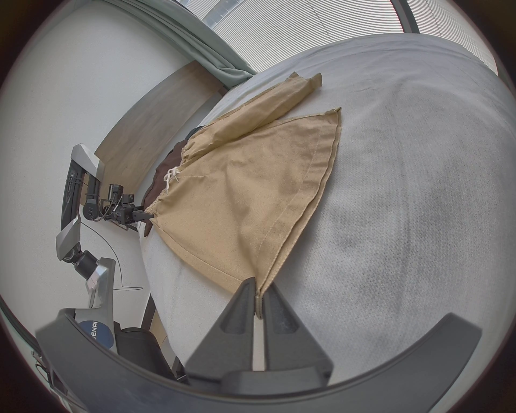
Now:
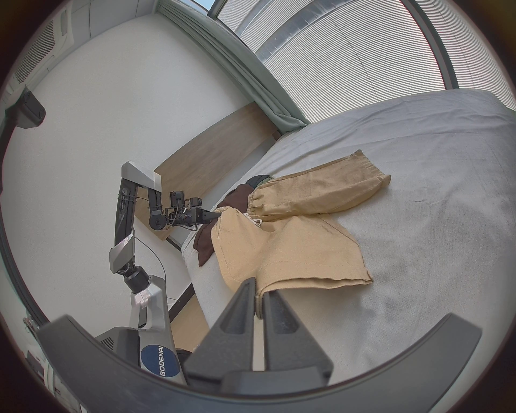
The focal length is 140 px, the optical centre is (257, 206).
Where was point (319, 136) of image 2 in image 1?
[261, 79]
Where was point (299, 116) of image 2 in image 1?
[244, 67]
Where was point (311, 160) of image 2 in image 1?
[247, 98]
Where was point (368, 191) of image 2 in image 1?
[294, 93]
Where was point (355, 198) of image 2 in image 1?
[279, 105]
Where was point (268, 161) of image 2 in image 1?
[209, 114]
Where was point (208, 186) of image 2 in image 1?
[152, 156]
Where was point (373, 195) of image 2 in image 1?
[303, 100]
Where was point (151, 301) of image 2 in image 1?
[99, 282]
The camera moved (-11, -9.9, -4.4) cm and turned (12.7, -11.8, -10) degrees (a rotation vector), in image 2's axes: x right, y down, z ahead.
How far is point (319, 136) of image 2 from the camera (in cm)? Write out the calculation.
In image 1: (261, 79)
Lens distortion: too large to triangulate
Depth by eye ≈ 74.9 cm
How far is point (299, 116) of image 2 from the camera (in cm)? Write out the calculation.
In image 1: (244, 67)
Lens distortion: too large to triangulate
Depth by eye ≈ 112.2 cm
